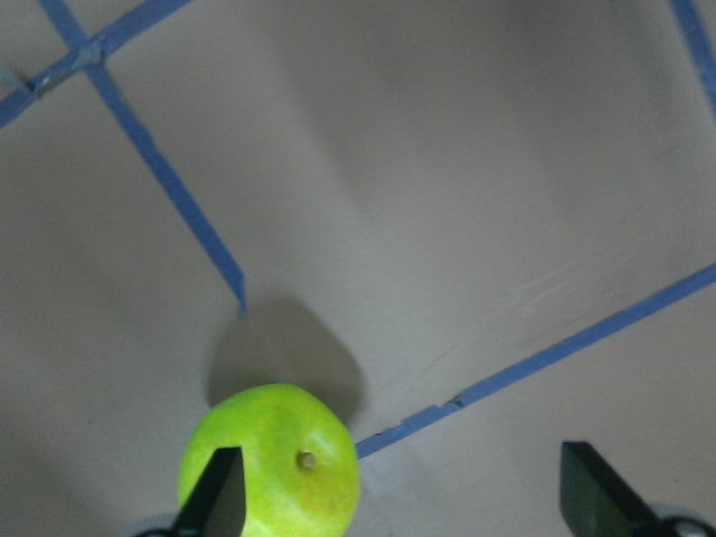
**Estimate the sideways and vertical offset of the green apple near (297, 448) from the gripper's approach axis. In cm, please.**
Left: 3.9 centimetres; down: 2.7 centimetres

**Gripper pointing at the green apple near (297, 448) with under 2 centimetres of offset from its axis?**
Nope

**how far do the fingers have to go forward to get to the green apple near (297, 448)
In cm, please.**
6.2 centimetres

